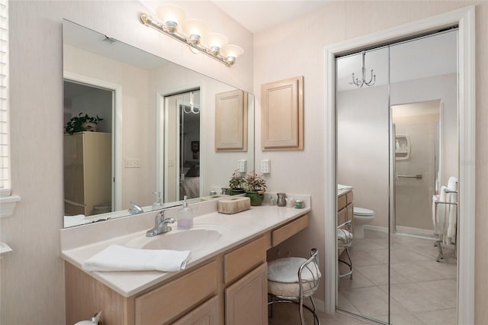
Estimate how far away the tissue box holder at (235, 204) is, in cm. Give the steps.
Edge pixels: (217, 207), (250, 203)
True size ≈ 27.3 cm
Apparent size = √((250 − 217)² + (207 − 203)²) = 33 px
Focal length ≈ 240 px
Distance from the camera = focal length × true size / apparent size = 240 × 27.3 / 33 = 198.5 cm
